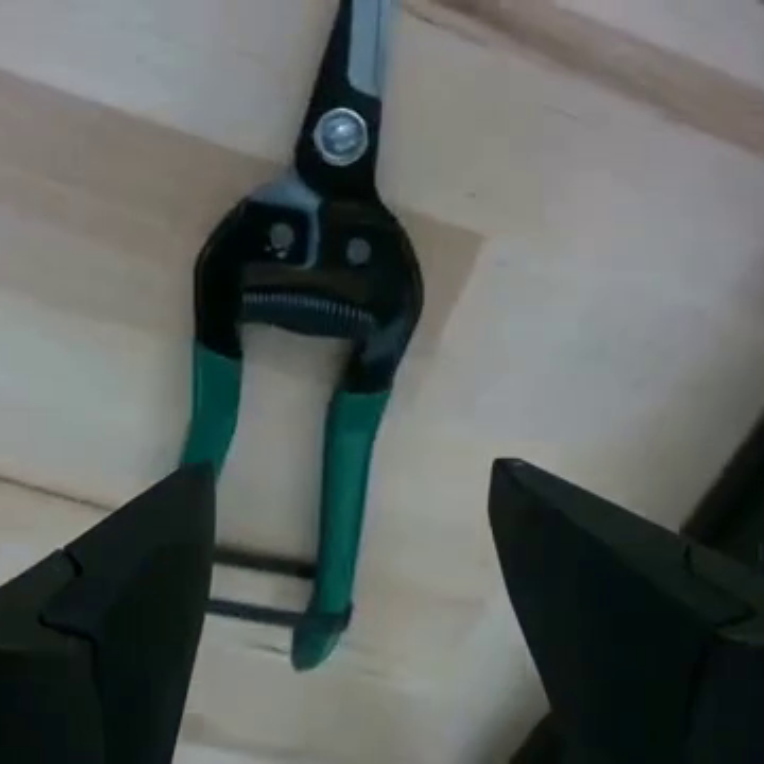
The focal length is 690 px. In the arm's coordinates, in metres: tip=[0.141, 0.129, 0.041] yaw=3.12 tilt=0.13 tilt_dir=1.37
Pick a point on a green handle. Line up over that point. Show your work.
Green handle: pixel (355, 410)
Spot straight below the gripper: (356, 364)
Gap right in the image ≈ 0.000 m
Gap up in the image ≈ -0.011 m
Image right, in the arm's axes = (cos(yaw), sin(yaw)) = (cos(3.12), sin(3.12)) = (-1.000, 0.022)
Image up, in the arm's axes = (-sin(yaw), cos(yaw)) = (-0.022, -1.000)
Move = gap right × image right + gap up × image up = 0.000 × (-1.000, 0.022) + (-0.011) × (-0.022, -1.000) = (0.000, 0.011) m
Goal = tip + move = (0.141, 0.129) + (0.000, 0.011) = (0.141, 0.140) m
Length of the move = √(0.000² + 0.011²) = 0.011 m
Lined up before moving (within 0.02 m)? 0.011 < 0.02, so yes
